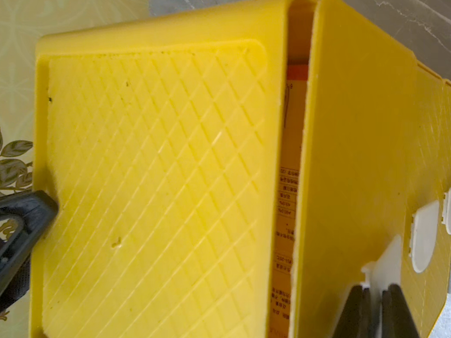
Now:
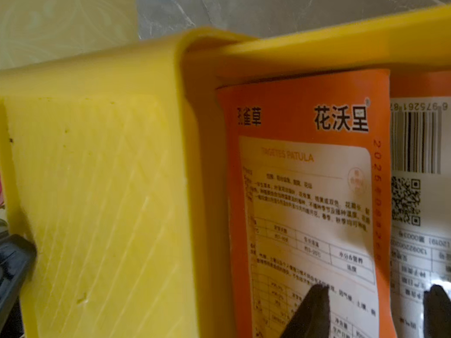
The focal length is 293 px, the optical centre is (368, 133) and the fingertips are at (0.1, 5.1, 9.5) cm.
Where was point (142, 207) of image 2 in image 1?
[211, 143]
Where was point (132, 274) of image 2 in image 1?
[186, 204]
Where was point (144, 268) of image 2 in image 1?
[203, 199]
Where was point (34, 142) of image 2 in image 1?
[82, 99]
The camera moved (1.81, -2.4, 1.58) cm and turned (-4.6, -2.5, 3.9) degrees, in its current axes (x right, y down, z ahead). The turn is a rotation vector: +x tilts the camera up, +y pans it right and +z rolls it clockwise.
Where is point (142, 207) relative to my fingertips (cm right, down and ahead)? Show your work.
Match in image 1: (211, 143)
Lens distortion: small
With the camera's turn undone = (211, 143) rotated by (4.6, 2.5, -3.9) degrees = (227, 130)
Parallax in x = 227 - 142 = 85 px
Pixels from centre = 227 - 368 = -141 px
Depth = (focal length * move right - pixels from centre * move ahead) / parallax = (293 * 1.81 - (-141) * 1.58) / 85 = (530.33 - (-222.78)) / 85 = 753.11 / 85 = 8.9 cm
Right of the camera: about -6.9 cm
Down from the camera: about 2.1 cm
Offset = (right, down, depth) - fingertips = (-6.9, 2.1, 8.9) - (0.1, 5.1, 9.5) = (-7.0, -3.0, -0.6) cm
Between the fingers? no
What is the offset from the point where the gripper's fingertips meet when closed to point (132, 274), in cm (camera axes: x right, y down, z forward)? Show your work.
Match in image 1: (186, 204)
Lens distortion: small
With the camera's turn undone = (186, 204) rotated by (4.6, 2.5, -3.9) degrees = (210, 189)
Parallax in y = 189 - 274 = -85 px
Pixels from centre = 189 - 133 = 56 px
Depth = (focal length * move down - pixels from centre * move ahead) / parallax = (293 * (-2.4) - 56 * 1.58) / (-85) = (-703.2 - 88.48) / (-85) = -791.68 / (-85) = 9.3 cm
Right of the camera: about -7.6 cm
Down from the camera: about 4.2 cm
Offset = (right, down, depth) - fingertips = (-7.6, 4.2, 9.3) - (0.1, 5.1, 9.5) = (-7.7, -0.9, -0.2) cm
Between the fingers? no
